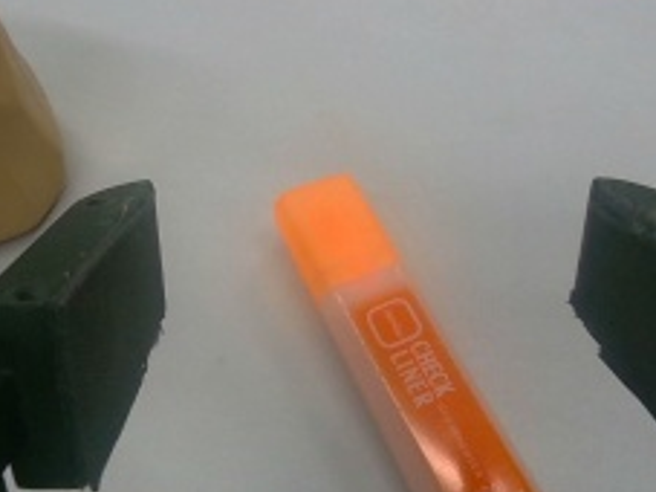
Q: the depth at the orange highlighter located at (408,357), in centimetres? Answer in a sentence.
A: The orange highlighter located at (408,357) lies at roughly 15.5 cm from the camera.
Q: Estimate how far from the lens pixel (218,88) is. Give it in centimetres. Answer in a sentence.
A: The distance between the lens and pixel (218,88) is 24.1 cm.
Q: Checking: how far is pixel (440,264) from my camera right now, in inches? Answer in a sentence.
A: From where the picture was taken, pixel (440,264) is about 7.5 in away.
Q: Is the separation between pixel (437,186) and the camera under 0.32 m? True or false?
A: true
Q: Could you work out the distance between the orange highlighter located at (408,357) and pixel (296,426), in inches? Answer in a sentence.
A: The vector from the orange highlighter located at (408,357) to pixel (296,426) has a length of 1.4 in.
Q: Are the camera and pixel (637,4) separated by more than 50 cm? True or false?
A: false
